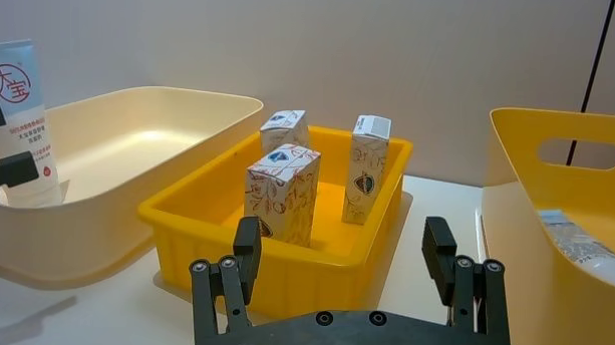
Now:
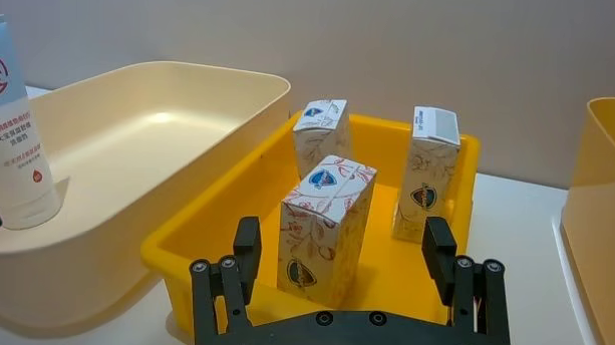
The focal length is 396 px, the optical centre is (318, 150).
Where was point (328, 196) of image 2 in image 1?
[281, 166]
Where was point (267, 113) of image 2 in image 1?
[242, 125]
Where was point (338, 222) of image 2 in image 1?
[286, 181]
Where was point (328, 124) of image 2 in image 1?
[288, 125]
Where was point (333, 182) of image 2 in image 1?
[286, 158]
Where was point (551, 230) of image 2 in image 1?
[473, 218]
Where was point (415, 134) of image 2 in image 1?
[355, 132]
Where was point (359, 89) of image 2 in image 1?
[321, 108]
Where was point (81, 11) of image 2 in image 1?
[84, 43]
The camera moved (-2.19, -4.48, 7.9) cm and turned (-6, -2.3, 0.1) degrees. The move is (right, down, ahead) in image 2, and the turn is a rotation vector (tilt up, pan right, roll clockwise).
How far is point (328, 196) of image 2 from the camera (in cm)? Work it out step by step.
Same point in image 1: (281, 166)
Lens distortion: small
Corrected for the turn = (281, 166) rotated by (6, 2.3, -0.1) degrees = (297, 125)
Parallax in y = 125 − 196 = -71 px
Pixels from centre = 125 − 150 = -25 px
Depth = (focal length × move down − pixels from centre × move ahead) ÷ parallax = (396 × (-4.48) − (-25) × 7.9) ÷ (-71) = (-1774.08 − (-197.5)) ÷ (-71) = -1576.58 ÷ (-71) = 22.2 cm
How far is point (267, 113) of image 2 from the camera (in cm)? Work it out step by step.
Same point in image 1: (242, 125)
Lens distortion: small
Corrected for the turn = (242, 125) rotated by (6, 2.3, -0.1) degrees = (257, 83)
Parallax in y = 83 − 113 = -30 px
Pixels from centre = 83 − 150 = -67 px
Depth = (focal length × move down − pixels from centre × move ahead) ÷ parallax = (396 × (-4.48) − (-67) × 7.9) ÷ (-30) = (-1774.08 − (-529.3)) ÷ (-30) = -1244.78 ÷ (-30) = 41.5 cm
